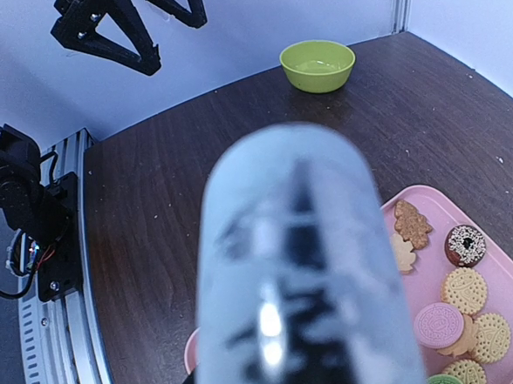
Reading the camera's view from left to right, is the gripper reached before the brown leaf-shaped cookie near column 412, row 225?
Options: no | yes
yes

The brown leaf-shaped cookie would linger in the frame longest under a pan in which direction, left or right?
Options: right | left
right

